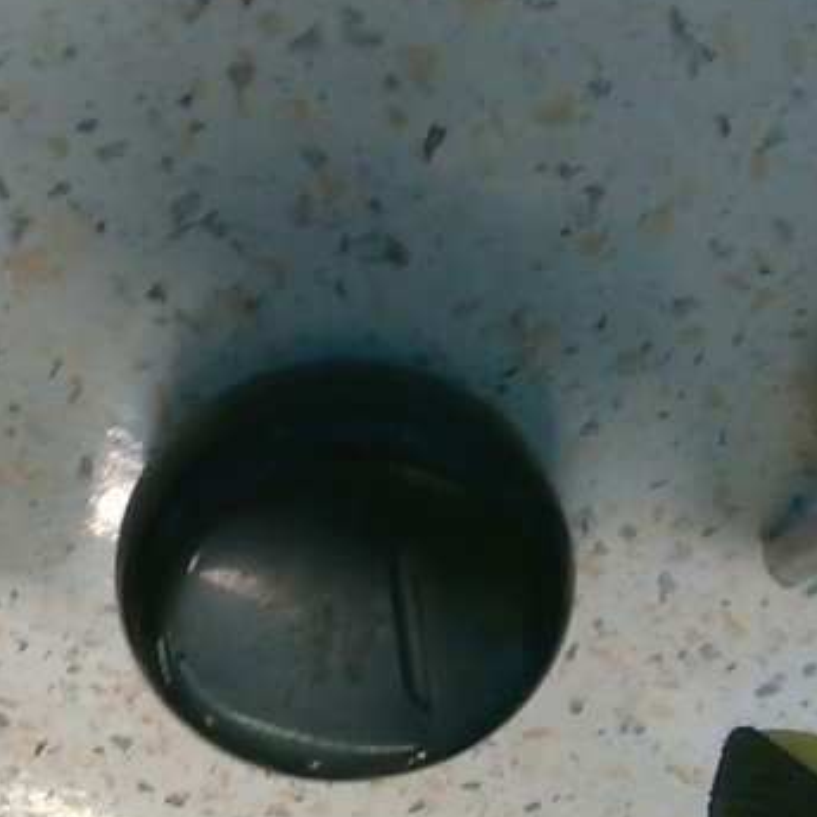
Input: Hey, how wide's the black plate in mm?
Output: 47 mm
